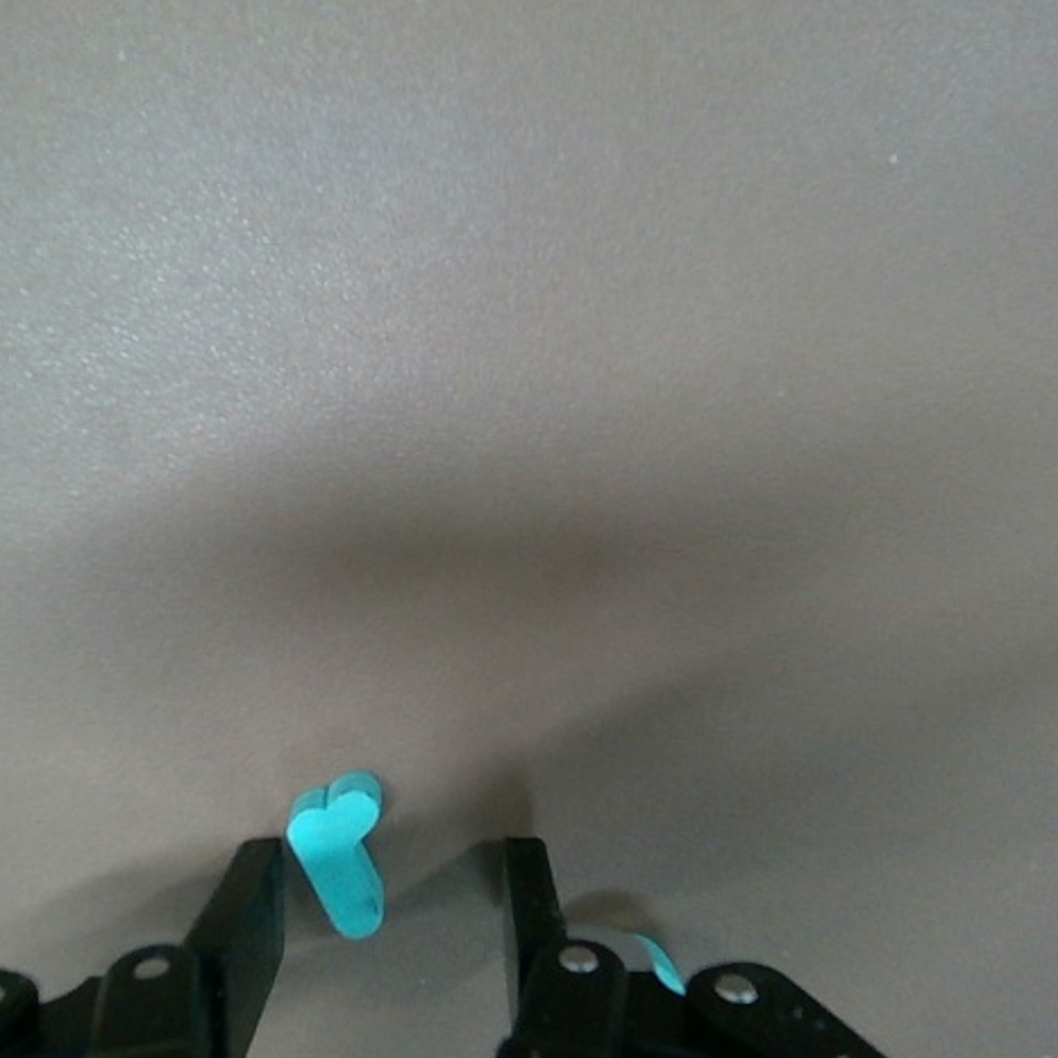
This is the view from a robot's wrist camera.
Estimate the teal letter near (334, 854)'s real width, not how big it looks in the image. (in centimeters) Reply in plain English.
Edge to edge, the teal letter near (334, 854) spans 1.3 centimeters.
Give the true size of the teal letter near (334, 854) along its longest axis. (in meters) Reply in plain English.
Tip to tip, the teal letter near (334, 854) measures about 0.027 meters.
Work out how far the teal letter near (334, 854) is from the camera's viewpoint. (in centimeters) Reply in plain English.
The distance between the lens and the teal letter near (334, 854) is 15.0 centimeters.
